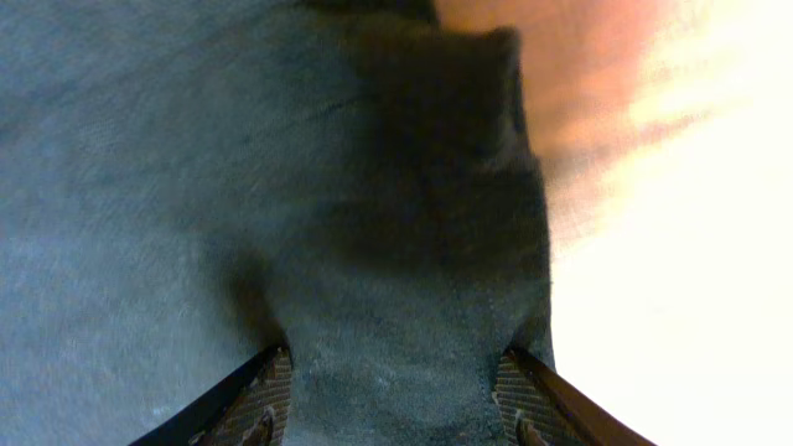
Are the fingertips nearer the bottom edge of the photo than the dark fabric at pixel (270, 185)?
yes
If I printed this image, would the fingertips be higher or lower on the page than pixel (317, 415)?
higher
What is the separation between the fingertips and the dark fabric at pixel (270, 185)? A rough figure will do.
approx 5 centimeters
